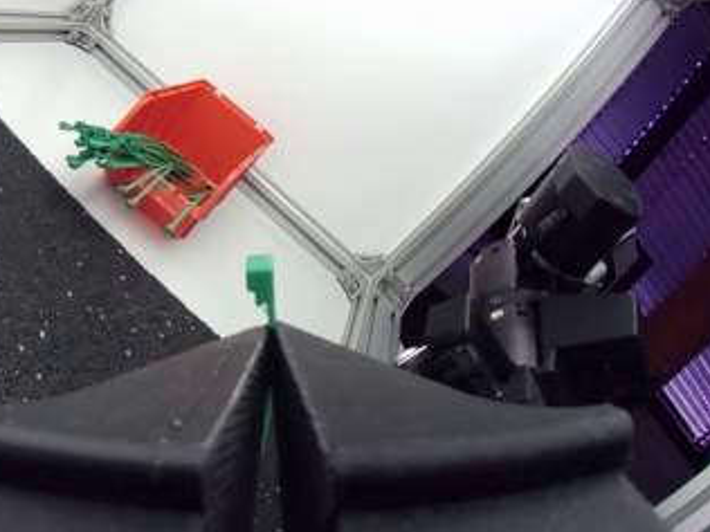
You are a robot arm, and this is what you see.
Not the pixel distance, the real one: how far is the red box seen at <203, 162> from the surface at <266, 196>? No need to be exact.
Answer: Approximately 15 cm
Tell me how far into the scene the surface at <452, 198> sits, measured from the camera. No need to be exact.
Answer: Approximately 81 cm
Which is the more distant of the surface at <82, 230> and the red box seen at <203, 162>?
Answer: The red box seen at <203, 162>
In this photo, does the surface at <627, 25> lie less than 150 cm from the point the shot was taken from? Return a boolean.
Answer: True
